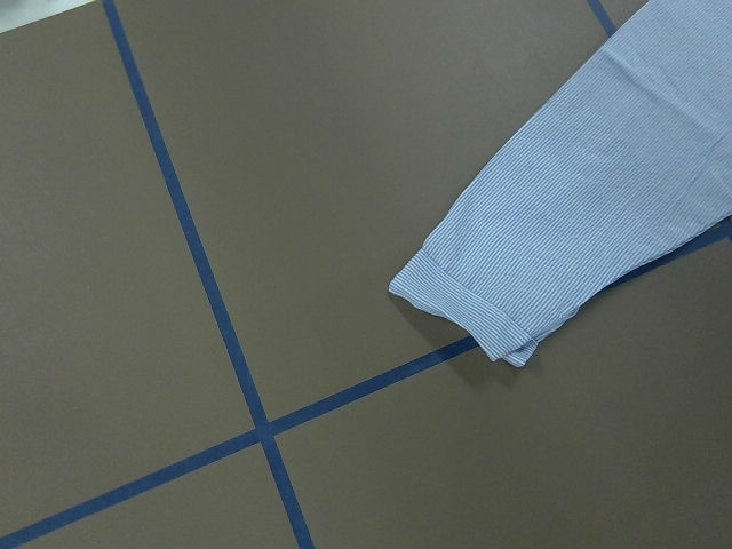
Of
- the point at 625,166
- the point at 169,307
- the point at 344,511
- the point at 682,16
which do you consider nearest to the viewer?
the point at 344,511

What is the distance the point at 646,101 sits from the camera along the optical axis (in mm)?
450

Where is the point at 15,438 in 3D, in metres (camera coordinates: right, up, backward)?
(-0.252, -0.116, -0.380)

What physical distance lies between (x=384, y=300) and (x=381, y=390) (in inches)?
2.68

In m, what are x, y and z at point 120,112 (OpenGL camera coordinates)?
(-0.203, 0.137, -0.440)

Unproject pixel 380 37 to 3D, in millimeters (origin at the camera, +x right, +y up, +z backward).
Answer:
(12, 208, -460)

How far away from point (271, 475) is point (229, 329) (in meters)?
0.110

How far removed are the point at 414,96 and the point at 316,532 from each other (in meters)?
0.347

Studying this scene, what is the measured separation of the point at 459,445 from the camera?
1.264 ft

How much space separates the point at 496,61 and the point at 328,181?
181mm

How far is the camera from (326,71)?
45.2cm

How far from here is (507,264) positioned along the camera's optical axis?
0.409m

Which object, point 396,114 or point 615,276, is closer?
point 615,276

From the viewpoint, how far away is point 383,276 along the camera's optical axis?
41.3 centimetres

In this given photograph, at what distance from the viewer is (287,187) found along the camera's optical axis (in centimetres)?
42.8

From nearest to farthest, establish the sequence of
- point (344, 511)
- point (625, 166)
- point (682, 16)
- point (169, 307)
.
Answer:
point (344, 511)
point (169, 307)
point (625, 166)
point (682, 16)

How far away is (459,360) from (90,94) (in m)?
0.372

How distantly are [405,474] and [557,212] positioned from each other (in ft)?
0.766

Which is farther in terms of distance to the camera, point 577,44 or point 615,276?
point 577,44

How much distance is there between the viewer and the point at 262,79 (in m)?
0.449

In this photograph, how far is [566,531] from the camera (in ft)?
1.225

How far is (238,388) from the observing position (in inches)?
15.40

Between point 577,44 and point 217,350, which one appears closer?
point 217,350
